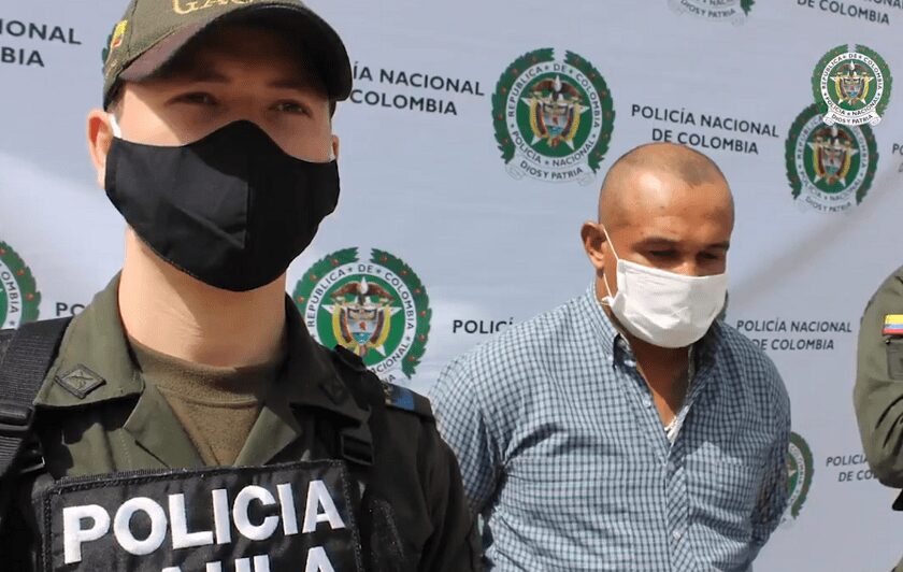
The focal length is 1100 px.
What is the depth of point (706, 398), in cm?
118.0
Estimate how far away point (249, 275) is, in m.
0.81
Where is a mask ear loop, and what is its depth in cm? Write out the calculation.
Location: (617, 258)
Edge pixels: (604, 226), (607, 305)
Span in pixels = sqrt((607 - 604)**2 + (305 - 226)**2) = 79 px
True span ~ 8.7 cm
Distance = focal length * true span / span in pixels = 1100 * 8.7 / 79 = 121.1 cm
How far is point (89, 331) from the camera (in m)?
0.82
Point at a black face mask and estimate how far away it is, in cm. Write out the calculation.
Location: (223, 203)
Edge pixels: (106, 186), (328, 214)
Span in pixels = sqrt((328 - 106)**2 + (214 - 186)**2) = 224 px
True span ~ 16.3 cm
Distance = focal length * true span / span in pixels = 1100 * 16.3 / 224 = 80.0 cm
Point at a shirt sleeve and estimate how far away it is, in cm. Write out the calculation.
Location: (774, 470)
Edge pixels: (755, 554), (770, 360)
Span in pixels = sqrt((770 - 755)**2 + (554 - 360)**2) = 195 px
True span ~ 22.1 cm
Distance = focal length * true span / span in pixels = 1100 * 22.1 / 195 = 124.7 cm
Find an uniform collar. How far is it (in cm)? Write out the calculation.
Location: (125, 379)
Edge pixels: (60, 353), (344, 382)
Span in pixels = sqrt((344 - 60)**2 + (382 - 353)**2) = 285 px
True span ~ 21.3 cm
Distance = focal length * true span / span in pixels = 1100 * 21.3 / 285 = 82.2 cm
